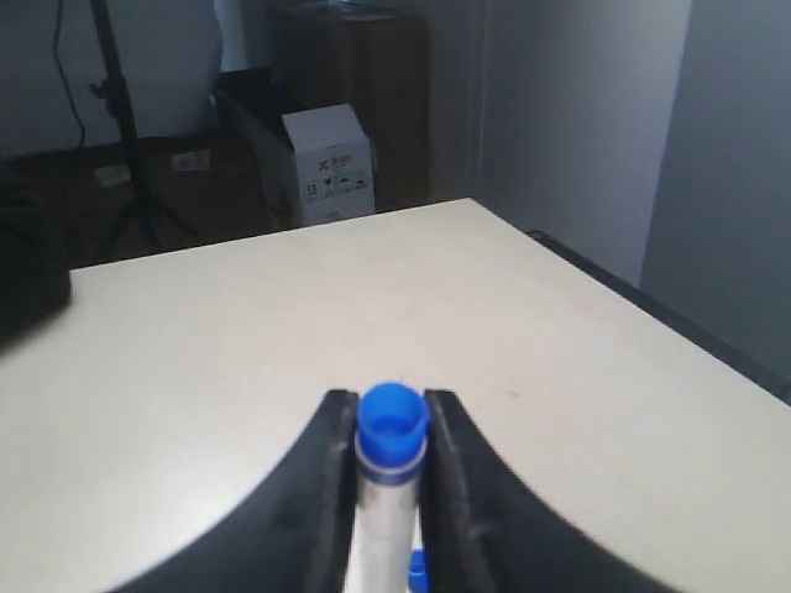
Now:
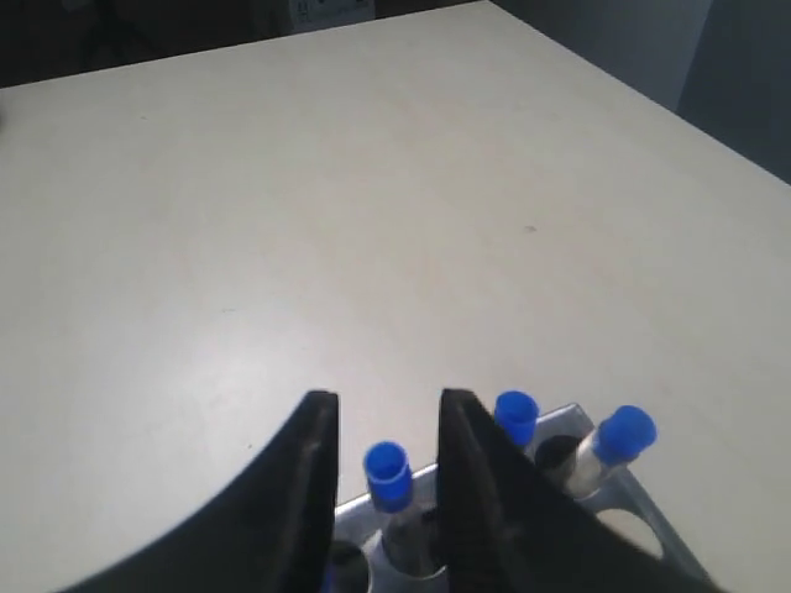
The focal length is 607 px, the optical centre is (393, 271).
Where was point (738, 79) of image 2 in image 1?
[683, 260]
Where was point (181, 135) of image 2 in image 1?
[222, 311]
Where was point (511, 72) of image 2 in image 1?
[489, 259]
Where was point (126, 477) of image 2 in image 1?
out of view
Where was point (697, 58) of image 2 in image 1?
[648, 241]
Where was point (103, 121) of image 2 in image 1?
[158, 300]
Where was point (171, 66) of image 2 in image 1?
[212, 252]
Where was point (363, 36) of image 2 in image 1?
[369, 227]
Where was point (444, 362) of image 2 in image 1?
hidden
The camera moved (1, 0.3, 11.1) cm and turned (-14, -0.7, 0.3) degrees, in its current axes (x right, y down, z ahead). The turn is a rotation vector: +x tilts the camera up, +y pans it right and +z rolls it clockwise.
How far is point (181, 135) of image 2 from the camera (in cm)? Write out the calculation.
In image 1: (222, 311)
Lens distortion: small
With the camera's turn undone = (222, 311) rotated by (14, 0.7, -0.3) degrees = (228, 162)
Disparity in x = 228 − 181 = 47 px
Pixels from centre = 228 − 393 = -165 px
Depth = (focal length × move right − pixels from centre × move ahead) / disparity = (607 × 1 − (-165) × 11.1) / 47 = (607 − (-1831.5)) / 47 = 2438.5 / 47 = 51.9 cm
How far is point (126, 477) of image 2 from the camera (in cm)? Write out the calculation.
In image 1: out of view, so can't triangulate
Depth by eye ≈ 28.7 cm
